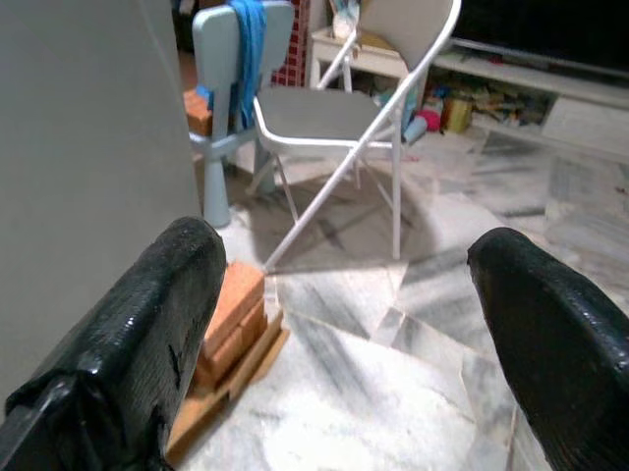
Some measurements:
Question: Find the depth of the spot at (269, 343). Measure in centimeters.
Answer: I'd estimate 94.2 centimeters.

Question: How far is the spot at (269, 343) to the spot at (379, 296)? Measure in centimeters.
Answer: ~33.8 centimeters

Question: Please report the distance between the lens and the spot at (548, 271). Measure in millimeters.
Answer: Around 75 millimeters.

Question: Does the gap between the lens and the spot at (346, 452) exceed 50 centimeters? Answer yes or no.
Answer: yes

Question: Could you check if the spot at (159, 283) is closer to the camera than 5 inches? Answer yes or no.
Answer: yes

